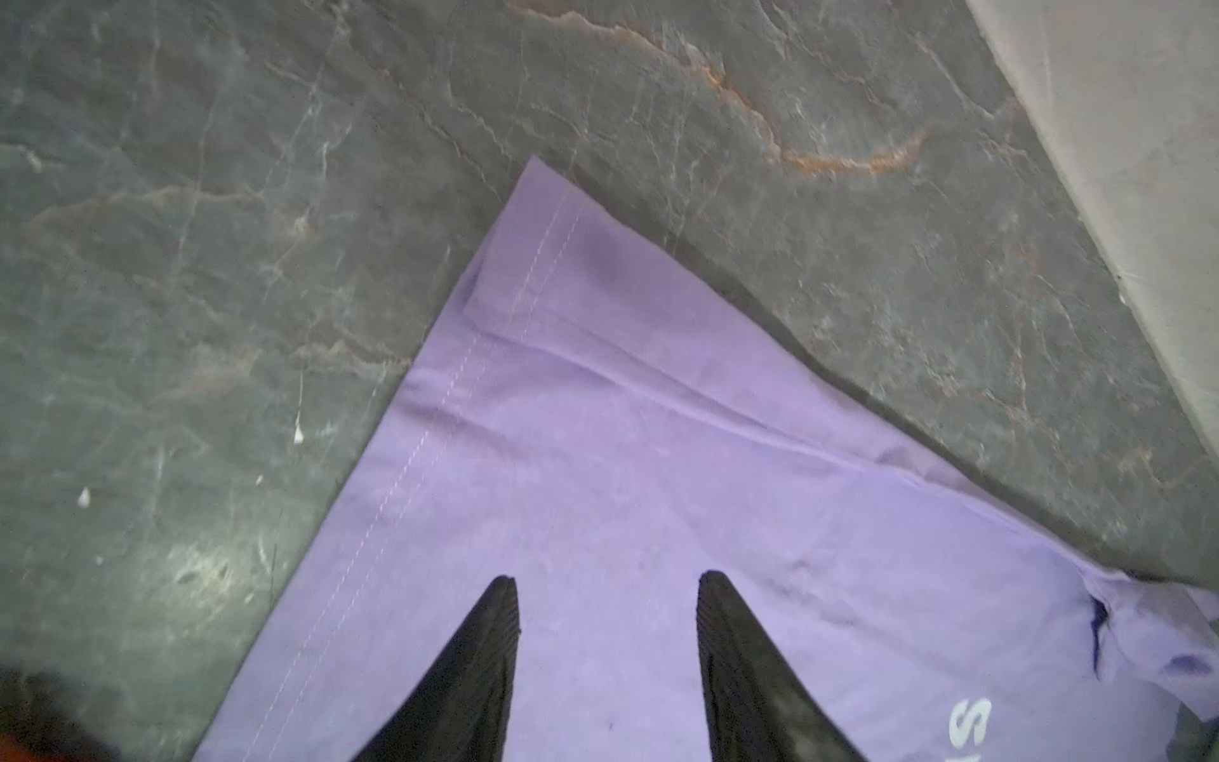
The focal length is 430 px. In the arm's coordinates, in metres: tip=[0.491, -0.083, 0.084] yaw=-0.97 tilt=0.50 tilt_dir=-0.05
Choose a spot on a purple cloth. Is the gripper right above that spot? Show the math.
Purple cloth: at (607, 446)
Going straight down, the gripper lands at: (549, 496)
Offset right in the picture ~ 0.022 m
Offset up in the picture ~ 0.016 m
Picture right, in the arm's axes = (cos(yaw), sin(yaw)) = (cos(-0.97), sin(-0.97)) = (0.565, -0.825)
Picture up, in the arm's axes = (-sin(yaw), cos(yaw)) = (0.825, 0.565)
Move = offset right * picture right + offset up * picture up = 0.022 * (0.565, -0.825) + 0.016 * (0.825, 0.565) = (0.026, -0.009) m
New position = tip + move = (0.491, -0.083) + (0.026, -0.009) = (0.517, -0.092) m
Distance to move = sqrt(0.026**2 + (-0.009)**2) = 0.028 m
Lined up (within 0.02 m)? 0.028 >= 0.02, so no
